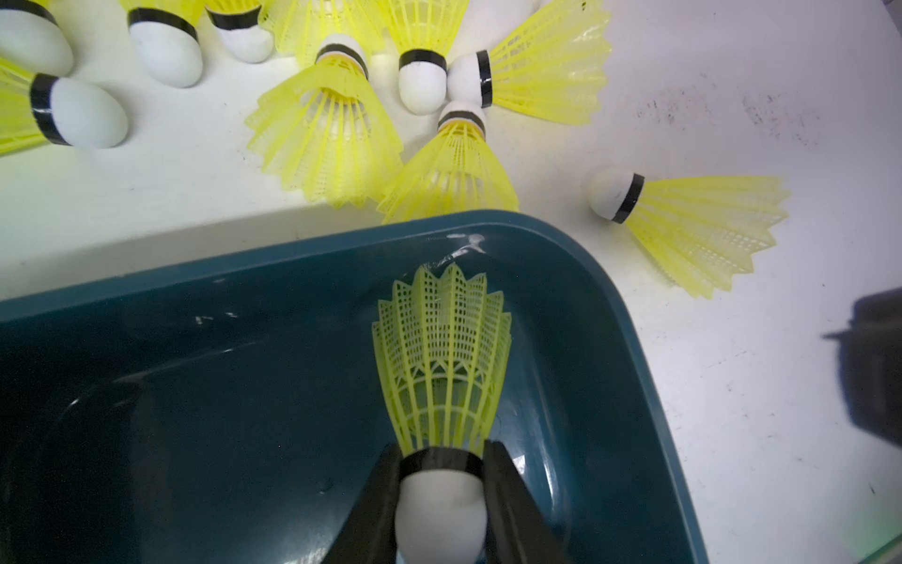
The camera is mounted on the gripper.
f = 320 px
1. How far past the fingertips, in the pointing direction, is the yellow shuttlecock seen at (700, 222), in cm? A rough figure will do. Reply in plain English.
The approach depth from the fingertips to the yellow shuttlecock seen at (700, 222) is about 9 centimetres.
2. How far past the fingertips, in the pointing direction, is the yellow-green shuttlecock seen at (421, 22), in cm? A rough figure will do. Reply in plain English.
The approach depth from the fingertips to the yellow-green shuttlecock seen at (421, 22) is about 13 centimetres.
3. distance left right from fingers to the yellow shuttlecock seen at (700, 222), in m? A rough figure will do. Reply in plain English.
In the left-right direction, the yellow shuttlecock seen at (700, 222) is displaced from the claw by 0.13 metres right.
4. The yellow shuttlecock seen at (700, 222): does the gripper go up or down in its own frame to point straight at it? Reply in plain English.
To aim directly at the yellow shuttlecock seen at (700, 222), the end effector must shift, in its own frame, up.
